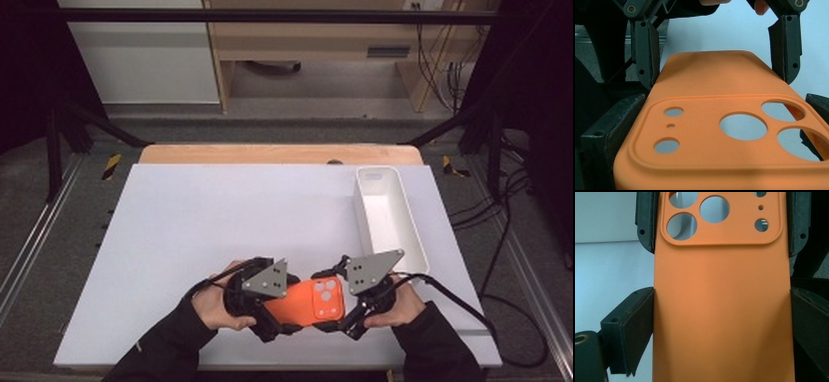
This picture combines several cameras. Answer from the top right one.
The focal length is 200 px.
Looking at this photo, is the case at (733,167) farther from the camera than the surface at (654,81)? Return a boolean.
False

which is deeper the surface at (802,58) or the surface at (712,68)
surface at (802,58)

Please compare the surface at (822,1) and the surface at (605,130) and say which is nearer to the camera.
surface at (605,130)

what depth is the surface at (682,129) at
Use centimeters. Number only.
7.0

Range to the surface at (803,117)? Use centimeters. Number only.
7.8

